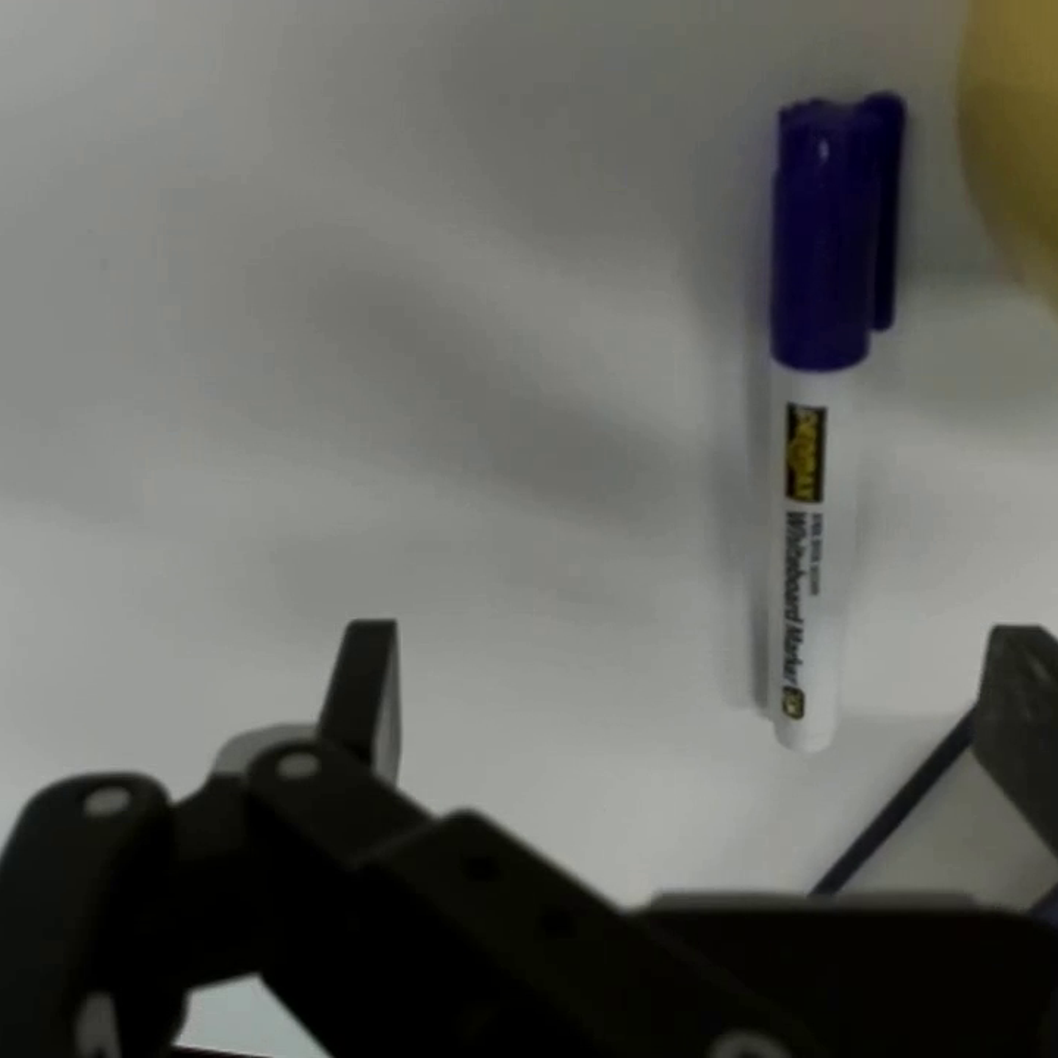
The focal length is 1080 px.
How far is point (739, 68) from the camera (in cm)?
15.5
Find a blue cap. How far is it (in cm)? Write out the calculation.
Position in the image: (842, 141)
Opposite edges: (828, 370), (842, 105)
Apparent span = √((842 − 828)² + (370 − 105)²) = 265 px
Physical span ≈ 3.8 cm
Distance = focal length × physical span / apparent span = 1080 × 3.8 / 265 = 15.5 cm
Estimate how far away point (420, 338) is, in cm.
18.1
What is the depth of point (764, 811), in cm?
26.4
